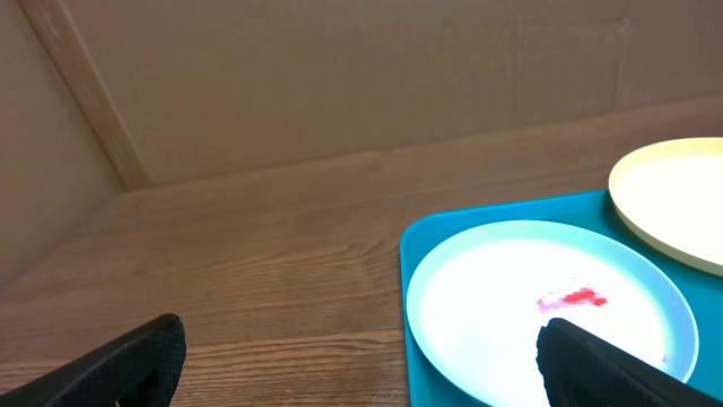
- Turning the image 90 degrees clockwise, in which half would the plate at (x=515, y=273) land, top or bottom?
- bottom
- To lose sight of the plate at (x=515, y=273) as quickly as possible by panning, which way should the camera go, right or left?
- left
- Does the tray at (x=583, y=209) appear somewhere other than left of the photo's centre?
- yes
